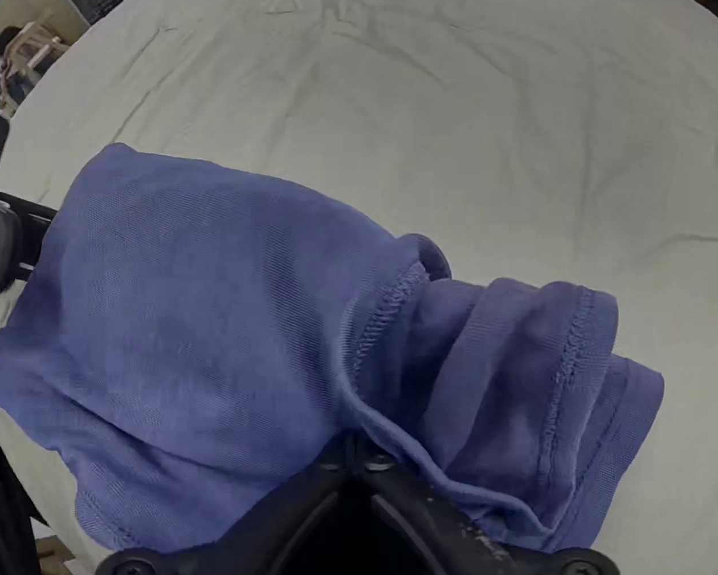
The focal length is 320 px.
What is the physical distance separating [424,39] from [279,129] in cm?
11.2

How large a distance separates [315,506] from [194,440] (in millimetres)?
60

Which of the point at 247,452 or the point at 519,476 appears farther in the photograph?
the point at 247,452

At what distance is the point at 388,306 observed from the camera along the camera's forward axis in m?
0.093

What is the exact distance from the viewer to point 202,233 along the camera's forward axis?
0.106 metres

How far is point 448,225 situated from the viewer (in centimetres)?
12.0

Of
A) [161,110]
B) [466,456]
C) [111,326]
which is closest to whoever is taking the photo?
[466,456]

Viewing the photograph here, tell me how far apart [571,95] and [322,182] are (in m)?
0.148

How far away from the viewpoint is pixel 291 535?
5.9cm

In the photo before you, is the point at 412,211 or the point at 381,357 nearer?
the point at 381,357

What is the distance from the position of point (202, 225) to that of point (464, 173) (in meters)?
0.106

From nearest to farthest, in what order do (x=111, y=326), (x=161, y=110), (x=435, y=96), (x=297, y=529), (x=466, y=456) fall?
(x=297, y=529)
(x=466, y=456)
(x=111, y=326)
(x=435, y=96)
(x=161, y=110)

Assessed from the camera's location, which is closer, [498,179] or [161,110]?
[498,179]

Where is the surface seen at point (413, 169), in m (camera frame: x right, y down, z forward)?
(0.023, -0.051, 0.131)

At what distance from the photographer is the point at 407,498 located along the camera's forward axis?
0.065m

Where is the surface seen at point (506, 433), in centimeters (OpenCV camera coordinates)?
(4.3, 4.2, 8.1)

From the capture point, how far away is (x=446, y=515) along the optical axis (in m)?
0.060

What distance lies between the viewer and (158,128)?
177 mm

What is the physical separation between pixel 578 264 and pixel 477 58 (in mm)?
134

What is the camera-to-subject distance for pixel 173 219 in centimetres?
10.7

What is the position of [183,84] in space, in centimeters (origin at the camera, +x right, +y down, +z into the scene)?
(-13.3, -15.5, 19.1)

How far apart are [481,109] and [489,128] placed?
0.55 inches

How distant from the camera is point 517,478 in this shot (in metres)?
0.077
